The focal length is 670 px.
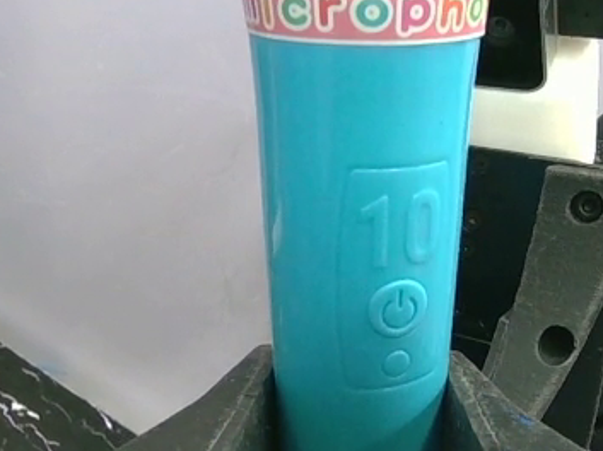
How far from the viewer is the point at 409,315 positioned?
102mm

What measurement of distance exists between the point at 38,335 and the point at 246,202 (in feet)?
0.90

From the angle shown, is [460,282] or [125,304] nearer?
[460,282]

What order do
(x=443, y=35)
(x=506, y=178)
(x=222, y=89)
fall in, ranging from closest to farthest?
(x=443, y=35) < (x=506, y=178) < (x=222, y=89)

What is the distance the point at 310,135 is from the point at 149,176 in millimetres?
508

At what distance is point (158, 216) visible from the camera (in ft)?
1.96

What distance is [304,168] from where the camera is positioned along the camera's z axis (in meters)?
0.09

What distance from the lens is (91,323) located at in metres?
0.66

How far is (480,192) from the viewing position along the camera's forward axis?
17.4cm

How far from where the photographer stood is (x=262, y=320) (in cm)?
61.3

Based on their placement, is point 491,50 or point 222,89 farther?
point 222,89

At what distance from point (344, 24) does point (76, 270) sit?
603mm

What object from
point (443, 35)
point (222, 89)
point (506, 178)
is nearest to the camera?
point (443, 35)

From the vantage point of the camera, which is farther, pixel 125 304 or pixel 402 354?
pixel 125 304

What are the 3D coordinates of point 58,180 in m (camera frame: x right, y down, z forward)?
(-0.209, -0.038, 0.607)

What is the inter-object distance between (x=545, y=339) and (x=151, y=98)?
460 mm

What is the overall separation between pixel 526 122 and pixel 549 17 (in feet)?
0.09

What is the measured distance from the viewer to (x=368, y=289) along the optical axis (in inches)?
3.88

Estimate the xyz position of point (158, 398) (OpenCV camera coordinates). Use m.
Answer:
(-0.144, 0.176, 0.682)

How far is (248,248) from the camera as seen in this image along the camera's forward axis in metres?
0.59

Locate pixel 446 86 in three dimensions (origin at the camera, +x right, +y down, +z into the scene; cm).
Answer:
(1.9, -1.8, 8.9)

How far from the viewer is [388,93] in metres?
0.09

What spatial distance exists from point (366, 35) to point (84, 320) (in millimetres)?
630
